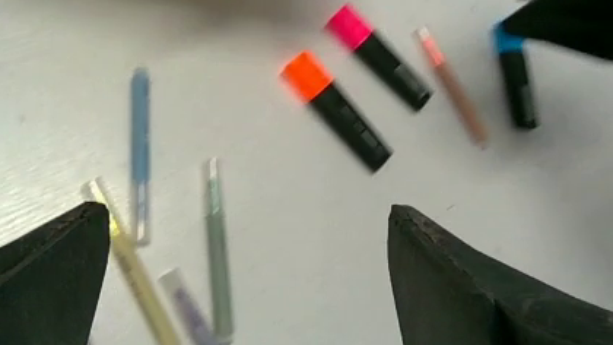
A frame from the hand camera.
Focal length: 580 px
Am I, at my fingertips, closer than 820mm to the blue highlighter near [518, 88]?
yes
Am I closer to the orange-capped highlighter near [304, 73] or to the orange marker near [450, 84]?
orange-capped highlighter
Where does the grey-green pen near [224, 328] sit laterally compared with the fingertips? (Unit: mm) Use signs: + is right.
-21
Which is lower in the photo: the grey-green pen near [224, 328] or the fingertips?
the grey-green pen near [224, 328]
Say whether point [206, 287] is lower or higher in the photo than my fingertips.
lower
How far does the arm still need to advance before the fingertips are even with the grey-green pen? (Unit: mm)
59
